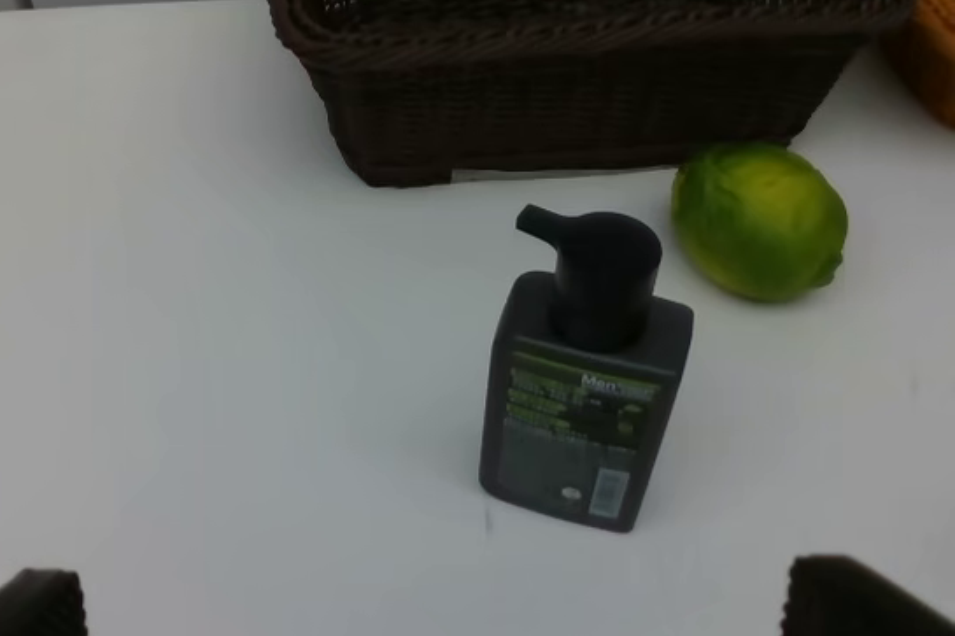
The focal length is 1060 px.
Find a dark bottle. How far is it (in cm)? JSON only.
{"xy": [591, 349], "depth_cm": 34.6}
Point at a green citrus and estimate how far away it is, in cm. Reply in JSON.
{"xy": [763, 221], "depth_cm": 46.0}
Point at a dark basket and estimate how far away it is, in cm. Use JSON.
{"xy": [496, 41], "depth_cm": 45.7}
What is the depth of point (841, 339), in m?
0.48
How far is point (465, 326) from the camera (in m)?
0.48
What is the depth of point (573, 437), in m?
0.38
